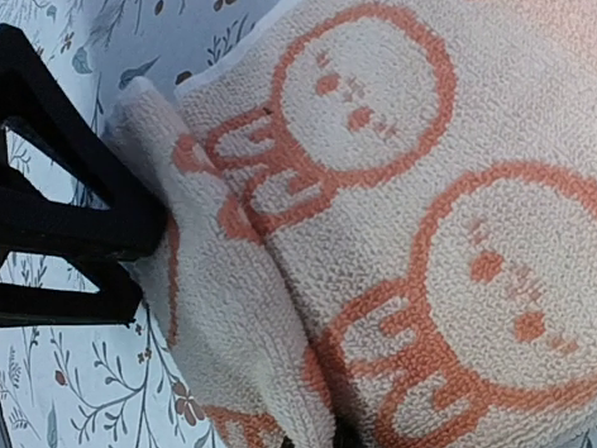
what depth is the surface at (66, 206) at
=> 93 mm
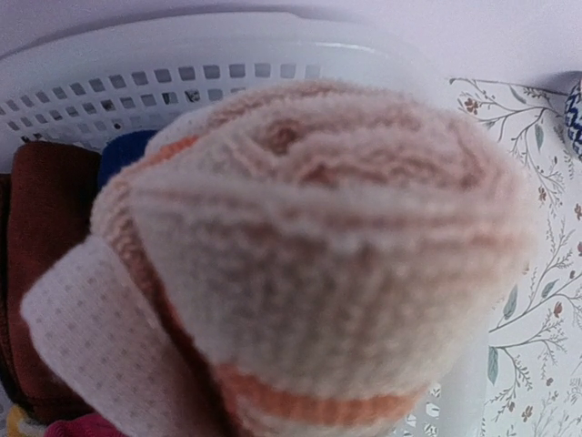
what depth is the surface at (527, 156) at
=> 230 mm
